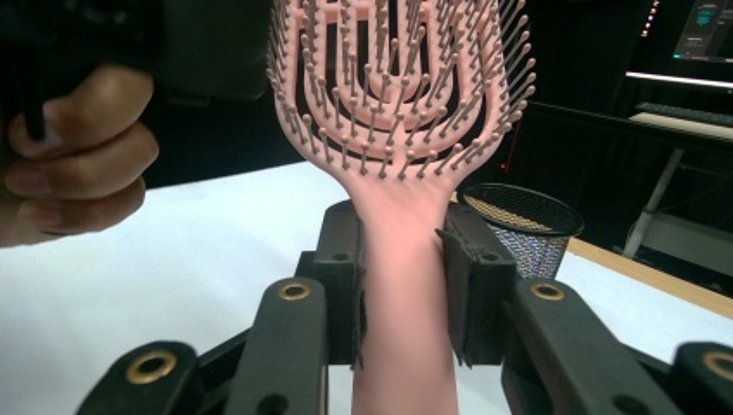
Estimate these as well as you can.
Depth check: which is nearer the camera, the spot at pixel (78,339) or the spot at pixel (306,203)? Reply in plain English.
Answer:
When the spot at pixel (78,339) and the spot at pixel (306,203) are compared by distance to the camera, the closer is the spot at pixel (78,339).
Quick one: depth of the spot at pixel (59,377), in mm? Reply in plain English.
Answer:
Relative to the camera, the spot at pixel (59,377) sits at a depth of 214 mm.
Which has the lower depth value, the spot at pixel (476,256) or the spot at pixel (507,201)? Reply in plain English.
Answer:
Of the spot at pixel (507,201) and the spot at pixel (476,256), the one nearer the lens is the spot at pixel (476,256).
